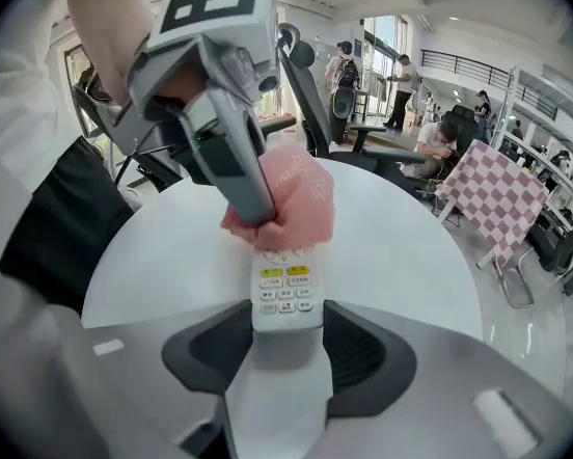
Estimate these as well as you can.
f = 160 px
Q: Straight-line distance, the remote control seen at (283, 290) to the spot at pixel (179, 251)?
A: 14.1 centimeters
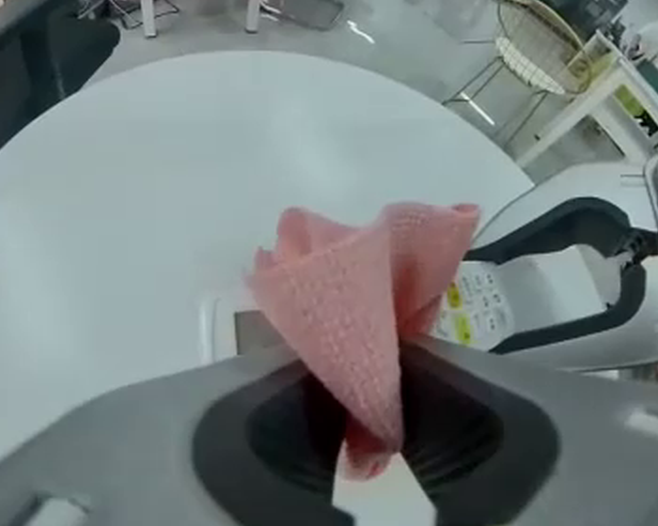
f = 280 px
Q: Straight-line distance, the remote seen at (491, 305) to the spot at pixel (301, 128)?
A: 16.6 centimeters
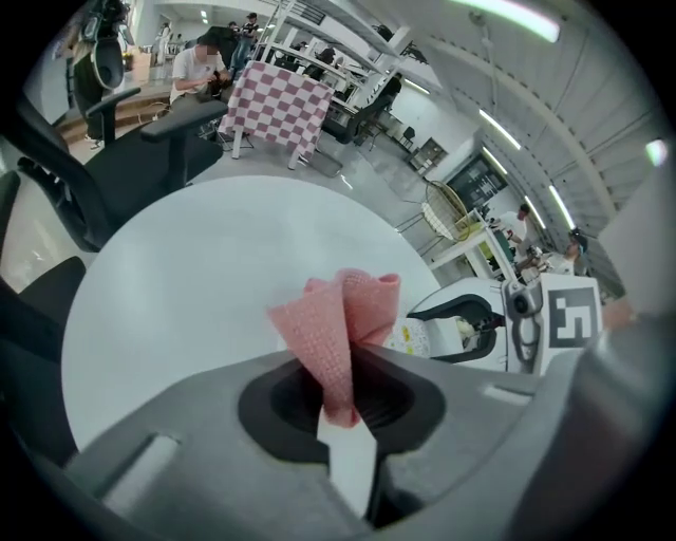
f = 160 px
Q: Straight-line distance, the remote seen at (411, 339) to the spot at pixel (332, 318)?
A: 11.8 centimeters
